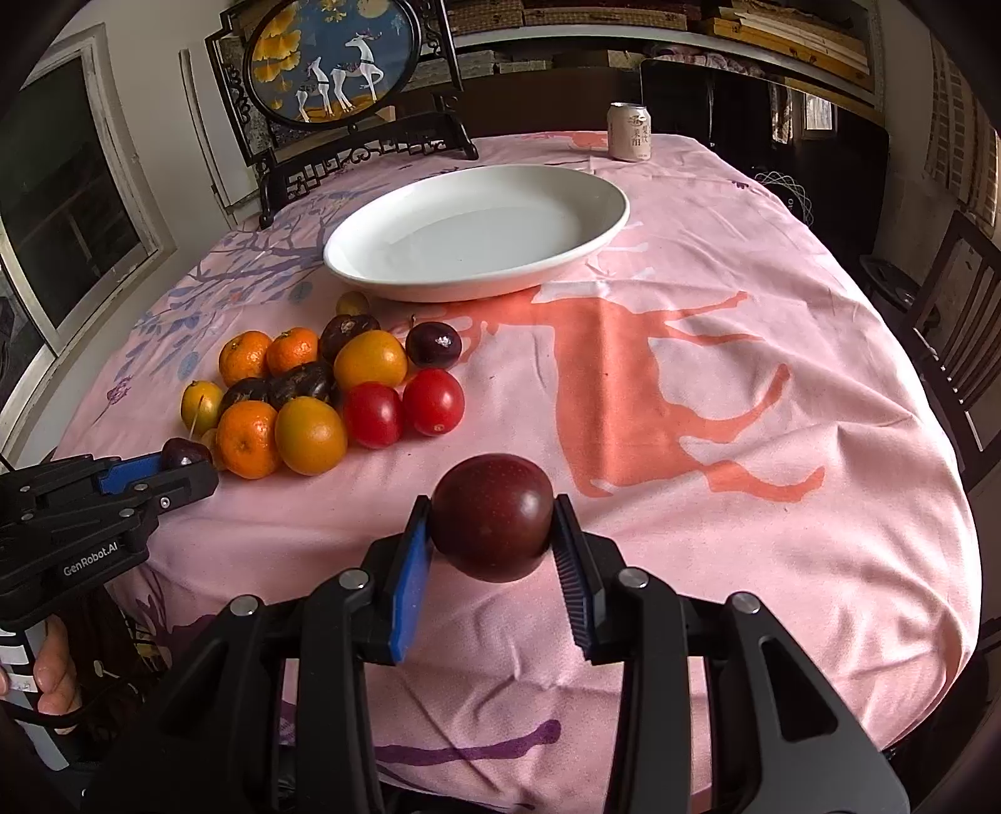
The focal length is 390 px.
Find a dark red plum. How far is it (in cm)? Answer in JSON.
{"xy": [491, 516], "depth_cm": 10.0}
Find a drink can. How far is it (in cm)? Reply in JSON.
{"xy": [629, 131], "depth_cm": 41.4}
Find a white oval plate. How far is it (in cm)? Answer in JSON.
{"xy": [475, 231], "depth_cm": 31.2}
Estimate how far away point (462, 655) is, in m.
0.11
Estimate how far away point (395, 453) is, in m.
0.18
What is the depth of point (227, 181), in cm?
107.6
